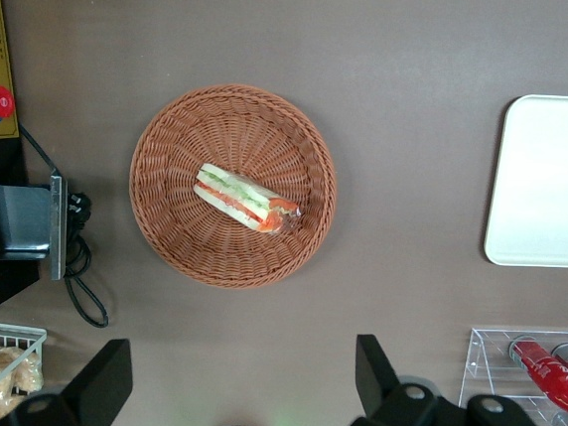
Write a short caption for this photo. Wrapped sandwich in a wicker basket
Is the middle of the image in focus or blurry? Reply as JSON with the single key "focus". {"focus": "in focus"}
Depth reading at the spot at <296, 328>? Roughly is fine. Roughly 66cm from the viewpoint.
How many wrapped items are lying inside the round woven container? One
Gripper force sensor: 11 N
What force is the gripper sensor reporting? 11 N
